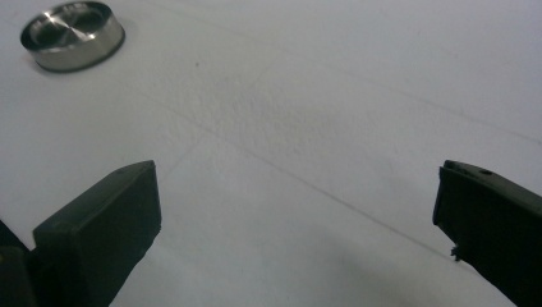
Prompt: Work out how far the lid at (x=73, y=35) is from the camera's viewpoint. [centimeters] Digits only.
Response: 21.9

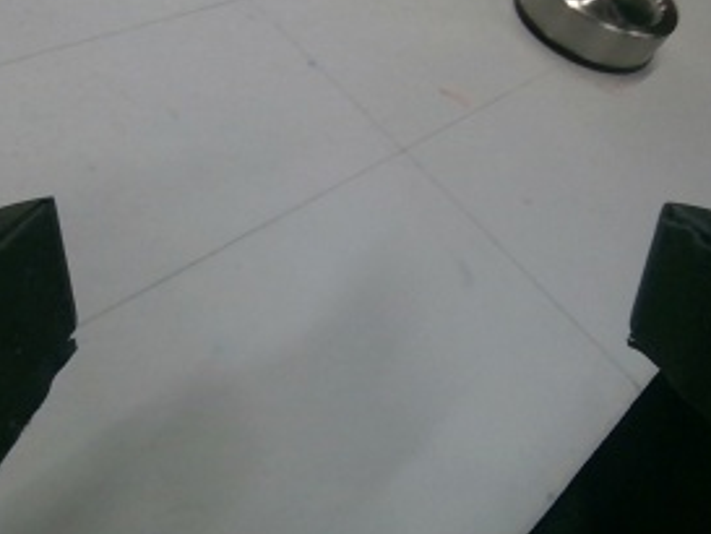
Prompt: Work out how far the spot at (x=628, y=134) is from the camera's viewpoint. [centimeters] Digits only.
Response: 24.5

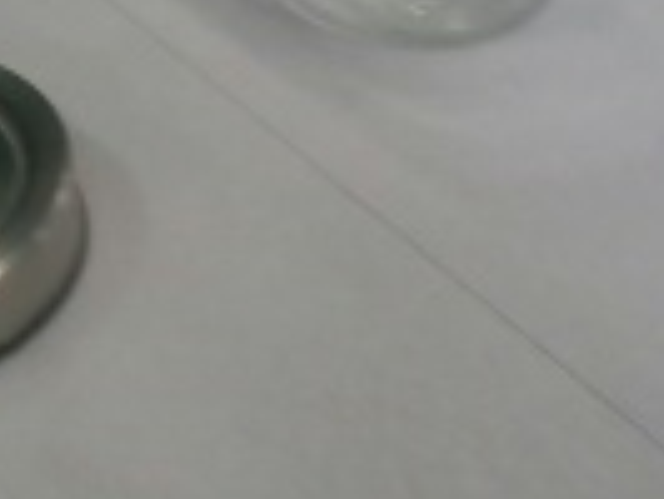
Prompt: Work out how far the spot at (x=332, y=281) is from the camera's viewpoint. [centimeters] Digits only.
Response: 21.1

